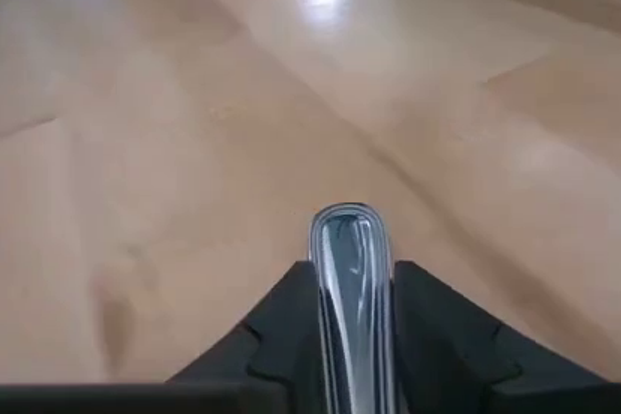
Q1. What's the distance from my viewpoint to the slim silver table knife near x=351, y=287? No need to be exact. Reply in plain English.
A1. Relative to the camera, the slim silver table knife near x=351, y=287 sits at a depth of 0.10 metres.

